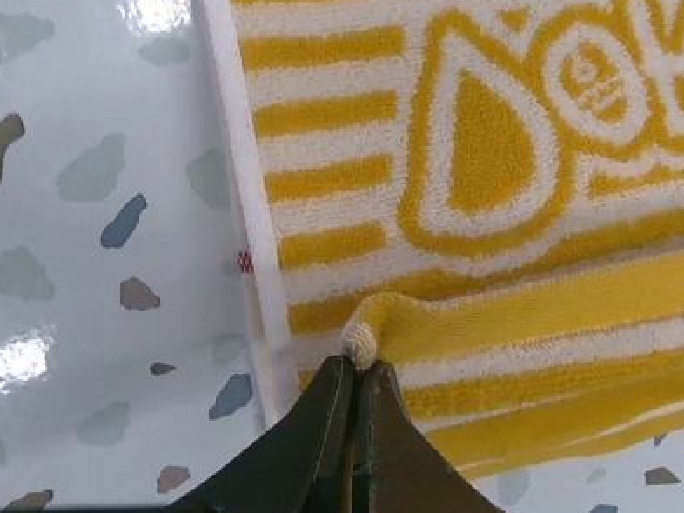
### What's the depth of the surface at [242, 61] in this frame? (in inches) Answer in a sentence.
In this image, the depth of the surface at [242, 61] is roughly 6.7 in.

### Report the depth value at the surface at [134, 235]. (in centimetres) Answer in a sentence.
Seen from the camera, the surface at [134, 235] lies at a depth of 18.1 cm.

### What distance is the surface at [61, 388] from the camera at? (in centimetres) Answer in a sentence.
The distance between the lens and the surface at [61, 388] is 18.5 cm.

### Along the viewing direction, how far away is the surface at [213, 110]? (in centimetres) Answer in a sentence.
From where the picture was taken, the surface at [213, 110] is about 17.9 cm away.

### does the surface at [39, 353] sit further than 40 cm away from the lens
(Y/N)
N

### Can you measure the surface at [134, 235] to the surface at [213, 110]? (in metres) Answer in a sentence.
The vector from the surface at [134, 235] to the surface at [213, 110] has a length of 0.038 m.

